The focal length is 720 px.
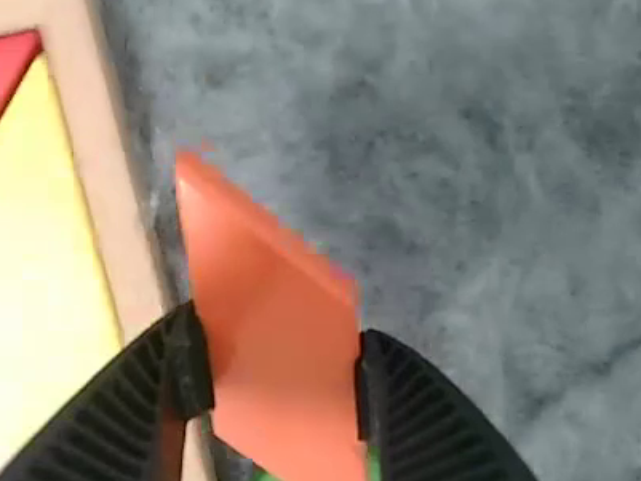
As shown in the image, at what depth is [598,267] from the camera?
15.0cm

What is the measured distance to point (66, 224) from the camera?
0.141m

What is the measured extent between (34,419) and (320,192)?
77 millimetres

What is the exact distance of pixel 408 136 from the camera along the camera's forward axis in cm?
14.3

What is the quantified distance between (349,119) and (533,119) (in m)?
0.036

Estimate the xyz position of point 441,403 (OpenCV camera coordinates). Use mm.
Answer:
(17, 23, 105)

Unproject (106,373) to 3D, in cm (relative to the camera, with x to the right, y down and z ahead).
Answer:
(-3.0, 1.9, 10.2)

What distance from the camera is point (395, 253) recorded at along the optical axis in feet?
0.491

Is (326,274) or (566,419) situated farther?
(566,419)

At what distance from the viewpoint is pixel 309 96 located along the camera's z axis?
0.140 meters

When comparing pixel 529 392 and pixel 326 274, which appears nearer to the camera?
pixel 326 274

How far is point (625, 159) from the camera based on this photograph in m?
0.144

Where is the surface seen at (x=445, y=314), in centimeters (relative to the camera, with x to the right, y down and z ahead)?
(2.6, 1.5, 15.3)

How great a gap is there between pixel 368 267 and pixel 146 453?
7.1 centimetres

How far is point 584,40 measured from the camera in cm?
13.8

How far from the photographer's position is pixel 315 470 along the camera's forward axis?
0.438 feet

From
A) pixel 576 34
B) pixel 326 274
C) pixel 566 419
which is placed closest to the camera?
pixel 326 274

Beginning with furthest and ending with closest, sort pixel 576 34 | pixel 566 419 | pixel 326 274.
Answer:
pixel 566 419 > pixel 576 34 > pixel 326 274

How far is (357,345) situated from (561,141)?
6.1 centimetres

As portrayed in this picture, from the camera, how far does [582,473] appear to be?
0.163 metres

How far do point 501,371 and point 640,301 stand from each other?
32 millimetres

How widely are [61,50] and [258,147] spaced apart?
0.041 metres
